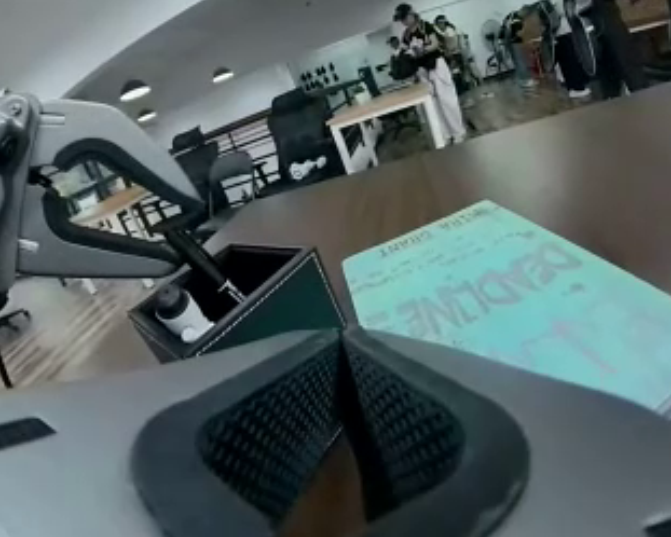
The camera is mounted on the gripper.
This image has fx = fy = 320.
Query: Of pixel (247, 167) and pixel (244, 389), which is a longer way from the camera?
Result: pixel (247, 167)
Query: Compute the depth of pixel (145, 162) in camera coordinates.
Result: About 17.2 centimeters from the camera.
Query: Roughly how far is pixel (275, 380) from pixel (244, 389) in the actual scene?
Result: Roughly 0.9 centimeters.
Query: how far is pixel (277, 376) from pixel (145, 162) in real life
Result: That's roughly 15.5 centimeters.
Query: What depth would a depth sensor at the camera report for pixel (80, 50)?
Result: 236.3 centimeters.
